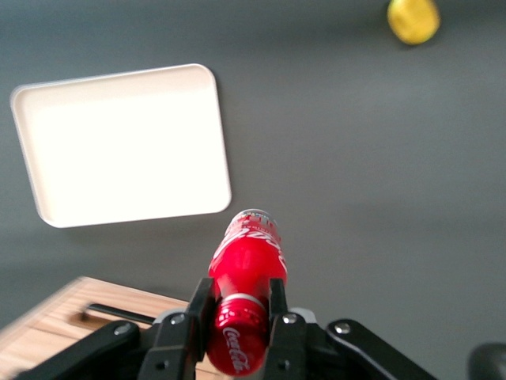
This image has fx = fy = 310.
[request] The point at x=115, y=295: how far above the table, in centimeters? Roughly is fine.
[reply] 3 centimetres
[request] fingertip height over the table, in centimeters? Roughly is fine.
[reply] 40 centimetres
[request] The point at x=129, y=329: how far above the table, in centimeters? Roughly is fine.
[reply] 45 centimetres
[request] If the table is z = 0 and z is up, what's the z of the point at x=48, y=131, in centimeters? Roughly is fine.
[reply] 0 centimetres
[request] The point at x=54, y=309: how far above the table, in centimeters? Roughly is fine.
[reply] 9 centimetres
